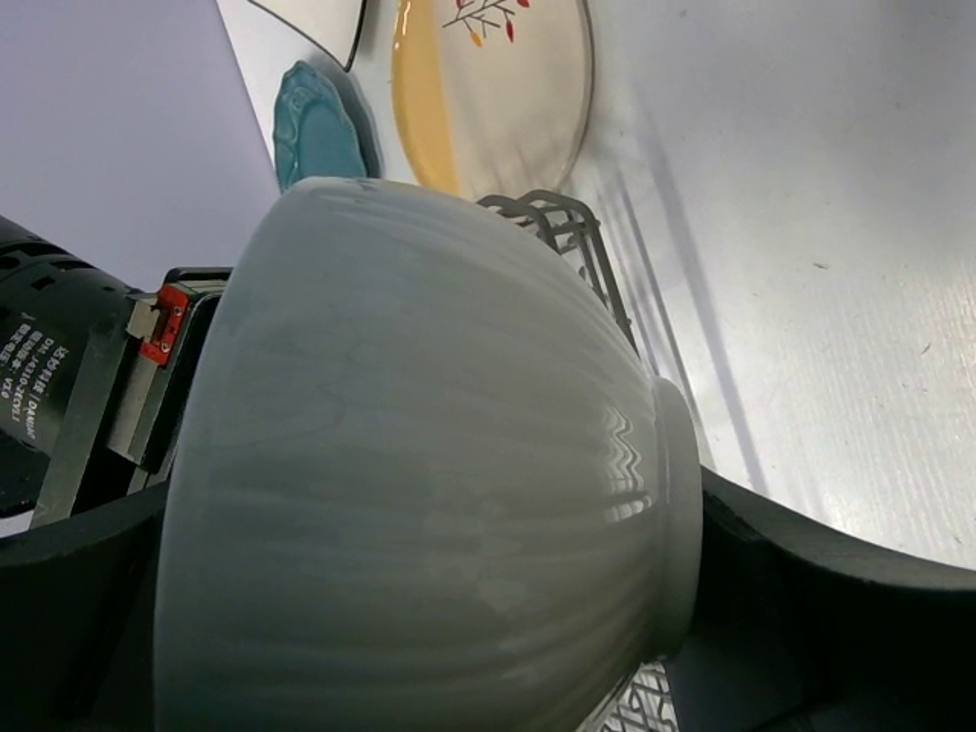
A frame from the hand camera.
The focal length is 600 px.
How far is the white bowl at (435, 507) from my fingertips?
~7.2 centimetres
